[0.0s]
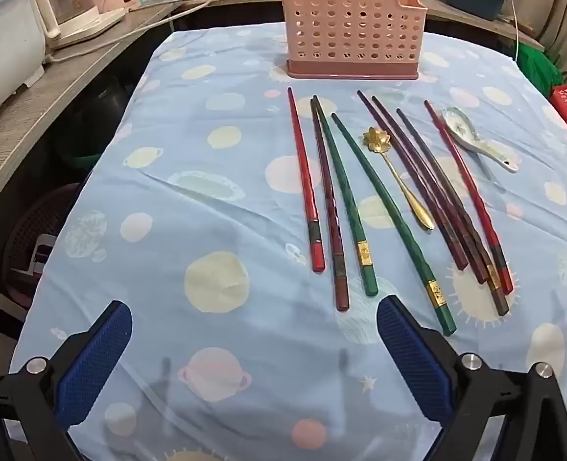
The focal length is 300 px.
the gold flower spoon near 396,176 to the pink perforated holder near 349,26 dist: 7.8 inches
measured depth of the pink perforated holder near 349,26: 11.6 inches
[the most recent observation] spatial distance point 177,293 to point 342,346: 4.5 inches
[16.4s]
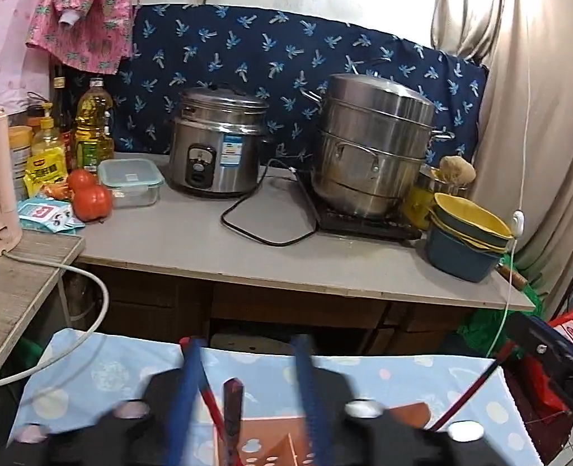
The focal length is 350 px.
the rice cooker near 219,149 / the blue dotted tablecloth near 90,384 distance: 23.1 inches
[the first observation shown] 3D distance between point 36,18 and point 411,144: 22.5 inches
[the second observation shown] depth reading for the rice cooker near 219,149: 30.8 inches
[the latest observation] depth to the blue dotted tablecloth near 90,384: 13.8 inches
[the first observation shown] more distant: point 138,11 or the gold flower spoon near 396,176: point 138,11
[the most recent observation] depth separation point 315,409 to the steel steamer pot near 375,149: 25.6 inches
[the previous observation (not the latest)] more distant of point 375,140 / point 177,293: point 375,140
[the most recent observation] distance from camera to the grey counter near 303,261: 26.6 inches
